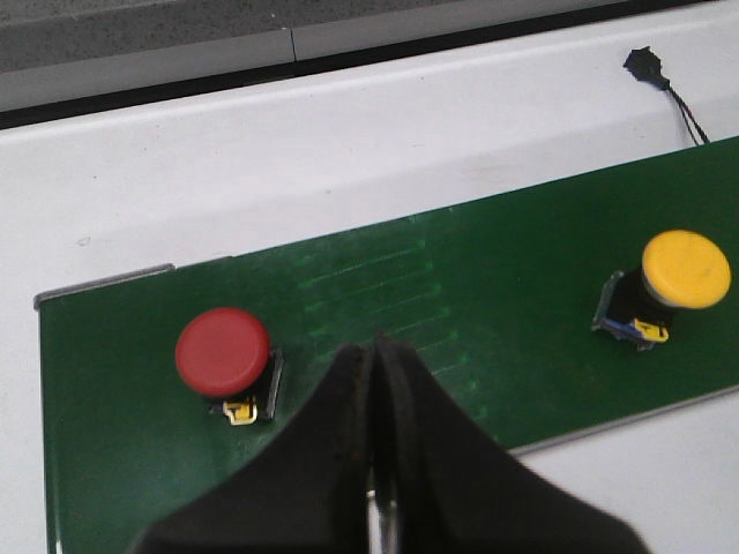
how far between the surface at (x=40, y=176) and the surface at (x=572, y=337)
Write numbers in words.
forty centimetres
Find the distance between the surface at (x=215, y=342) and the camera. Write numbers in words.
twenty-six centimetres
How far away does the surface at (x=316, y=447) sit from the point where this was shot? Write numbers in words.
eight centimetres
